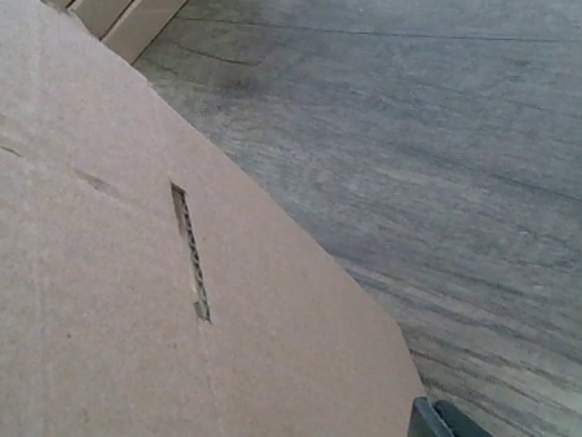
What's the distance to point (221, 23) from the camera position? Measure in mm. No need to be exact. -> 440
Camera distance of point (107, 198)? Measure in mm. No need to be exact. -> 95
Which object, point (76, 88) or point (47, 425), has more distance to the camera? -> point (76, 88)
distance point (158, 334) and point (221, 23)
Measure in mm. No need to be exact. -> 385
